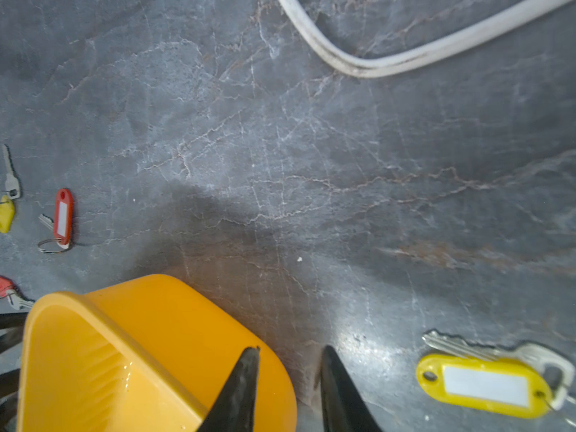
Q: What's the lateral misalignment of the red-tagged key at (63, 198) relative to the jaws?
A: 20.5 centimeters left
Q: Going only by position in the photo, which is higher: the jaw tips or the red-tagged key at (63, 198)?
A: the red-tagged key at (63, 198)
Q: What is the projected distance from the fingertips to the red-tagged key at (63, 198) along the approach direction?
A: 13.7 centimeters
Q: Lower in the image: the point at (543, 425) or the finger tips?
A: the point at (543, 425)
